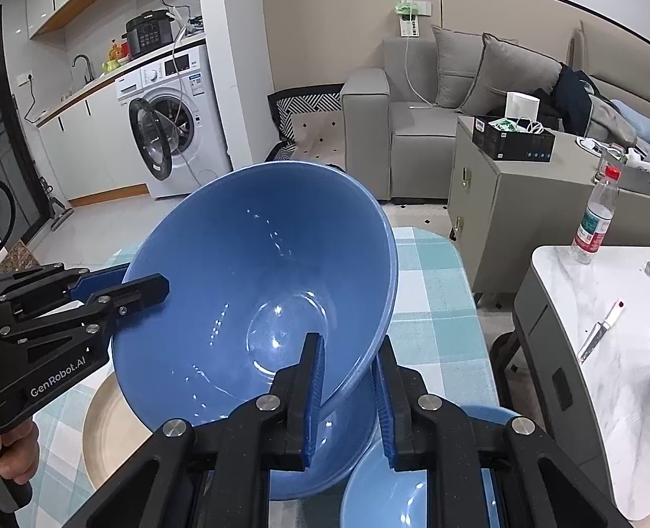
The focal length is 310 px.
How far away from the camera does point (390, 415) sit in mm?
76

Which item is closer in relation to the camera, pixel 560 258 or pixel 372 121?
pixel 560 258

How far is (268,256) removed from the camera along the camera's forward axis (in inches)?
8.33

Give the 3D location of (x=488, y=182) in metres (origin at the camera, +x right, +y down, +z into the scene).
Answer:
(0.380, -0.194, 0.631)

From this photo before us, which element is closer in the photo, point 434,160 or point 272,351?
point 272,351

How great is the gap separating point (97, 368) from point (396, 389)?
0.426 feet

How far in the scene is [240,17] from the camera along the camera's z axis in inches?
45.13

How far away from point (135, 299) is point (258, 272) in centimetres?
8.9

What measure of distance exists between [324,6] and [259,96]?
68.6 centimetres

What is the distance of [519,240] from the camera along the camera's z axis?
645 mm

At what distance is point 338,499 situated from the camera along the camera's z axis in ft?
0.742

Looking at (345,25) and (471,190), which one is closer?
(471,190)

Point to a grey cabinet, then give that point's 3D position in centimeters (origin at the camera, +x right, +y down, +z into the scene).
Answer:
(507,202), at (40.1, -13.9, 58.7)

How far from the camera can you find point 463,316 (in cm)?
36.3

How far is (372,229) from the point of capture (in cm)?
15.1

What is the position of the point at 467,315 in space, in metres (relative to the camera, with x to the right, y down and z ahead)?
(0.182, 0.066, 0.363)

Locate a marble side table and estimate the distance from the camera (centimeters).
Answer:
(583, 283), 46.6 centimeters

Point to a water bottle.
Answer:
(595,218)

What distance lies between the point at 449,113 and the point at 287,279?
146.8 cm

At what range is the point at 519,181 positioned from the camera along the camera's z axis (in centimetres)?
54.8

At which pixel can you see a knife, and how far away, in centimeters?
[601,329], 37.8 centimeters
